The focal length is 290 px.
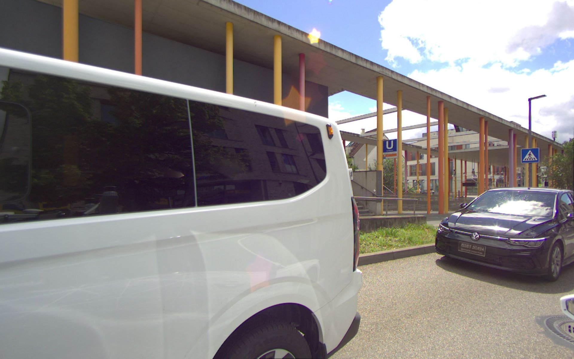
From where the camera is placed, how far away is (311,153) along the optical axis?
2.04 m

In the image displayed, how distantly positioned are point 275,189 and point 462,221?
15.2 ft

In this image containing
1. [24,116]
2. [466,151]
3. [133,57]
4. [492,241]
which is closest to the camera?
[24,116]

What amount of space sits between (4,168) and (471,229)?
19.0 ft

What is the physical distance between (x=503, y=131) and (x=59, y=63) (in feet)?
107

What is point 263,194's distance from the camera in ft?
5.47

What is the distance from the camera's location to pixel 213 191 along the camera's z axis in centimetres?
150

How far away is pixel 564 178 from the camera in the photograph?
18.1m

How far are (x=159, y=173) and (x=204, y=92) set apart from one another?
434 mm

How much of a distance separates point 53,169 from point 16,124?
0.20 meters

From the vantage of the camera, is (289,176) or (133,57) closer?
(133,57)

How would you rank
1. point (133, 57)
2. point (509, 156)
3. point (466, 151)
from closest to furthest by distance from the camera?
point (133, 57) < point (509, 156) < point (466, 151)

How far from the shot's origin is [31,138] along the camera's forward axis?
110 cm

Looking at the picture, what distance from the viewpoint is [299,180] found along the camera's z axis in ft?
6.43

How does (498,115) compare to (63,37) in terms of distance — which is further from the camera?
(498,115)

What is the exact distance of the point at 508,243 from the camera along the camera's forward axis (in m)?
4.72

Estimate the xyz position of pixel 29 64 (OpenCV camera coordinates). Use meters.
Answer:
(-0.91, -0.40, 1.04)

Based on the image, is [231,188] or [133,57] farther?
[231,188]

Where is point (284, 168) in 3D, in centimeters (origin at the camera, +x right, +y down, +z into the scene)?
(-3, -8, 181)

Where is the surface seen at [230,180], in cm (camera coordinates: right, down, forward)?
(-31, -1, 156)

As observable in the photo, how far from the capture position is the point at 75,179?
3.76 ft

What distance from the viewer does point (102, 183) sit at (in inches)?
48.7

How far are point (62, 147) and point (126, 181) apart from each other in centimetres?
25
